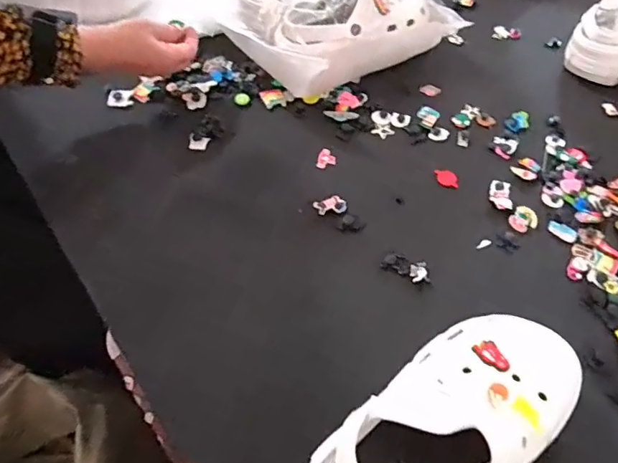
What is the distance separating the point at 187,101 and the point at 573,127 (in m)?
0.521

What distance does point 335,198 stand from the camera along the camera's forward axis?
1.873ft

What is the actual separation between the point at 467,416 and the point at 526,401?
5.1 cm

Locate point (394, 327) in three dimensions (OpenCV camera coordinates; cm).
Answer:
(7.9, 8.4, 46.5)

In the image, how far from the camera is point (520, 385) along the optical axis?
379mm

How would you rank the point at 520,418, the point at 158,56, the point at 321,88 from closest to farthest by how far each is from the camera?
1. the point at 520,418
2. the point at 158,56
3. the point at 321,88

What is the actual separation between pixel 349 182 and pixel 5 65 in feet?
1.195

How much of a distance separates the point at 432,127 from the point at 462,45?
0.720ft

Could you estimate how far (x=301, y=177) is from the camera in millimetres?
591

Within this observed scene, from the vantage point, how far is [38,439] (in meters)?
1.063

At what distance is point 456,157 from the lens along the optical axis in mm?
611

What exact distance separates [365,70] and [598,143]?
334 mm

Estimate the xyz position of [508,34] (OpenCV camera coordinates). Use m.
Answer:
(0.332, -0.327, 0.770)

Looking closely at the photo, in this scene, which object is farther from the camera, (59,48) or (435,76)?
(435,76)

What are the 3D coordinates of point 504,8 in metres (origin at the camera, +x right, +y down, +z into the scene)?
(0.349, -0.398, 0.820)

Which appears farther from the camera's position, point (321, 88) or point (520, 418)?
point (321, 88)

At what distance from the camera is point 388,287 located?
499 millimetres

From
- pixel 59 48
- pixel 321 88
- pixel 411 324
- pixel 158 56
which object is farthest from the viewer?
pixel 321 88

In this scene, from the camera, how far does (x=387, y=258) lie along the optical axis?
0.525m

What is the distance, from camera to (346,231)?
543mm

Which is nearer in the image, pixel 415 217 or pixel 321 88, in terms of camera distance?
pixel 415 217

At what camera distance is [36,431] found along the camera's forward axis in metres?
1.062

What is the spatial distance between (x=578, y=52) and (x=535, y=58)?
0.073 meters
